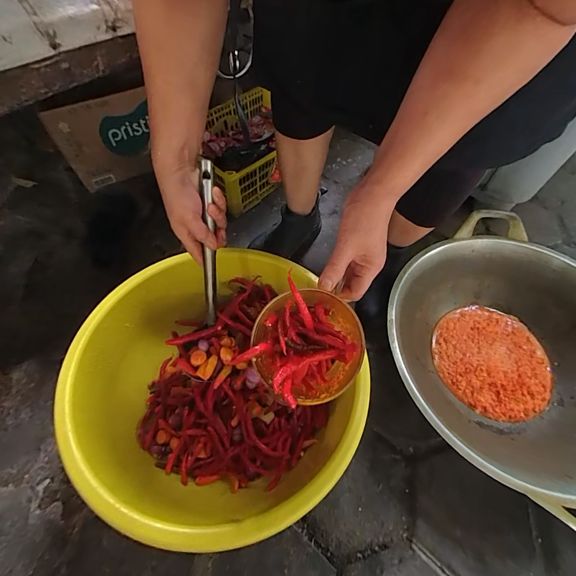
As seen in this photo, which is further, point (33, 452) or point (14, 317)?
point (14, 317)

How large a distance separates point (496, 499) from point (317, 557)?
0.312 m

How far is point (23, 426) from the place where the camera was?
0.572 m

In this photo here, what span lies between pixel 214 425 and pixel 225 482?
9.0 cm

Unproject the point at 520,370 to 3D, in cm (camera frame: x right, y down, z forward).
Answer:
(45.3, 16.1, 61.4)

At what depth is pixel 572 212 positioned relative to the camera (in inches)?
34.60

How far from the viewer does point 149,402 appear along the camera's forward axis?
1.874ft

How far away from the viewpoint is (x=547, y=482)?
45.9 centimetres

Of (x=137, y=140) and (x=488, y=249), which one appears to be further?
(x=137, y=140)

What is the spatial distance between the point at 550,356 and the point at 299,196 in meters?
0.619

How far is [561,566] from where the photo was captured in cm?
48.1

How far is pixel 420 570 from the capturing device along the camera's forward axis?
0.483 metres

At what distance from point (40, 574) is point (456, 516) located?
653mm

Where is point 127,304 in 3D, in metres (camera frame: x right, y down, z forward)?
(-0.271, 0.028, 0.533)

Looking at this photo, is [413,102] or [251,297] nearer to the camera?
[413,102]

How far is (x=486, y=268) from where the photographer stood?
2.246 feet

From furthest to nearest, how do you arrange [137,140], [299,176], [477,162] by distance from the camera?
[137,140] > [299,176] > [477,162]

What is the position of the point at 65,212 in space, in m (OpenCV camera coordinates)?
(-0.603, -0.204, 0.852)

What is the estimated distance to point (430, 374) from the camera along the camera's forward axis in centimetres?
60.2

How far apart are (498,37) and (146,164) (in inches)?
34.66

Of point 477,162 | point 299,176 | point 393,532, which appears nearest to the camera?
point 477,162

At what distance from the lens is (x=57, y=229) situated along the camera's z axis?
818 millimetres

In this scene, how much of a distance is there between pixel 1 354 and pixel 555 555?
1049 millimetres
